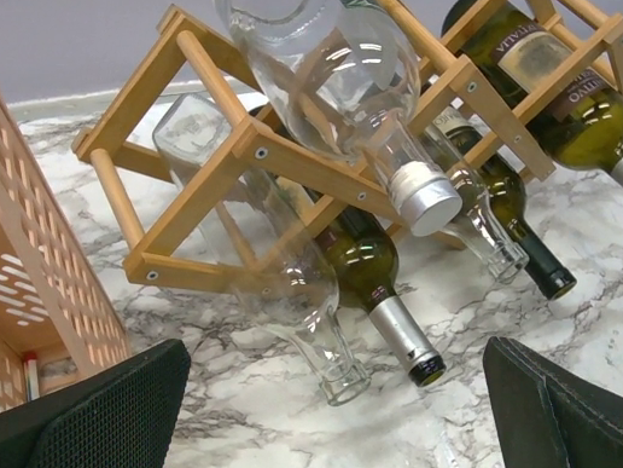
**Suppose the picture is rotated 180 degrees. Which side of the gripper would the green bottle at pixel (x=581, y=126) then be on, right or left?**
left

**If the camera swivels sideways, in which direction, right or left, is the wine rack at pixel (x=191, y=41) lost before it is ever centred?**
right

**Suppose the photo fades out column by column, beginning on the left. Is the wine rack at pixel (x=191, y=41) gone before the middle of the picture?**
yes

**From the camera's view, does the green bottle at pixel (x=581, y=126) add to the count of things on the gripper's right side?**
yes

